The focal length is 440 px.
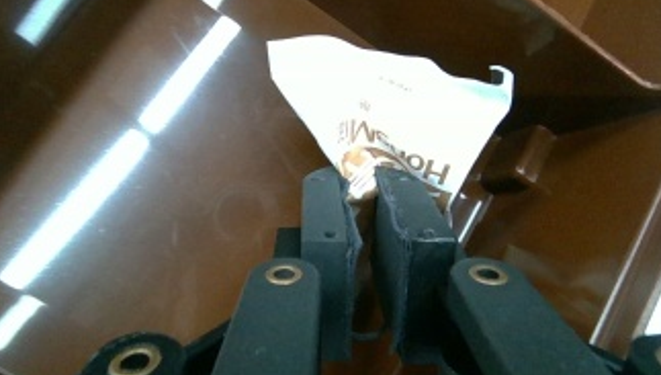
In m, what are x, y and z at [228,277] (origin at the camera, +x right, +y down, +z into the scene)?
(-0.027, 0.024, 0.115)

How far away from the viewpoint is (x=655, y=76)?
0.098m

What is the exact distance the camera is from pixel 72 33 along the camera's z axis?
10.9 cm

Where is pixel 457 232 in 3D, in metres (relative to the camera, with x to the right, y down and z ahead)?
(0.037, 0.013, 0.131)

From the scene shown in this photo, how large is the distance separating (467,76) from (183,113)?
7.2 cm

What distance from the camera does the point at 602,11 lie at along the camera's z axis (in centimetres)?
13.7

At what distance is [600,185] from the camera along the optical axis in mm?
94

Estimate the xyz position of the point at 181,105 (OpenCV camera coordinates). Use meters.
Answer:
(-0.040, -0.022, 0.116)

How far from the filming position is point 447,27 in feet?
0.343

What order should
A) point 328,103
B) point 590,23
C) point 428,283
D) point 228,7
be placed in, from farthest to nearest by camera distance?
point 590,23, point 228,7, point 328,103, point 428,283

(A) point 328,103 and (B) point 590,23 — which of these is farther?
(B) point 590,23

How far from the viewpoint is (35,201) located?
107 millimetres

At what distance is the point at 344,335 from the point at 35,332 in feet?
0.263

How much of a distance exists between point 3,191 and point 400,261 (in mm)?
97

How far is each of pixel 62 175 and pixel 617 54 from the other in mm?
146

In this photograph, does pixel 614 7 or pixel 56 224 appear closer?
pixel 56 224

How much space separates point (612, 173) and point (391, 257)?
51mm

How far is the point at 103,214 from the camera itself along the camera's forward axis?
11.0cm

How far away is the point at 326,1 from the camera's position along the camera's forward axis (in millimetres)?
120

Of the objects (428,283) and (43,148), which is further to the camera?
(43,148)

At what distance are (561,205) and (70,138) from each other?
119 millimetres

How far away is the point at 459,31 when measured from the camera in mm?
104

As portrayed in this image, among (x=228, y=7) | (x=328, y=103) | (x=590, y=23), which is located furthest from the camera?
(x=590, y=23)
